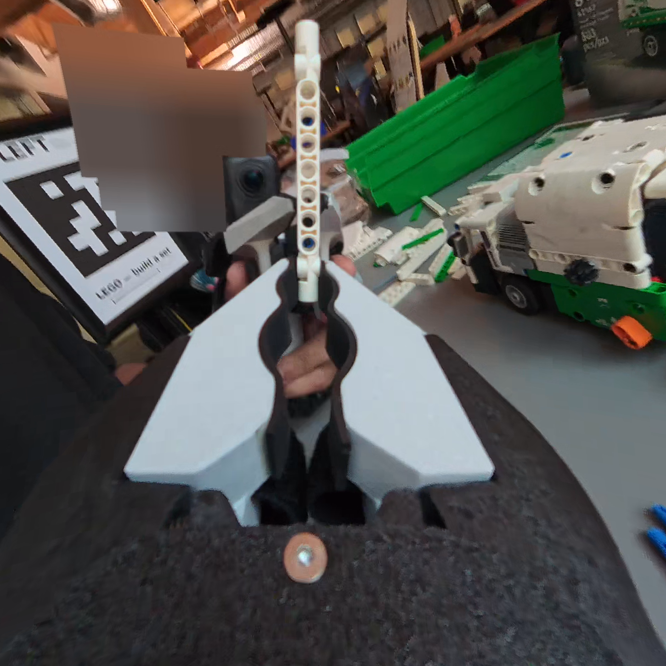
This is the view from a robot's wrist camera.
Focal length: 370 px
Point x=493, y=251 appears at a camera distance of 0.240 m.
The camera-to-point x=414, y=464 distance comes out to 0.068 m.
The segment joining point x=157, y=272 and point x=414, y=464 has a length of 0.620 m.
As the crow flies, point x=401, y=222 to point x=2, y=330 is 0.451 m.
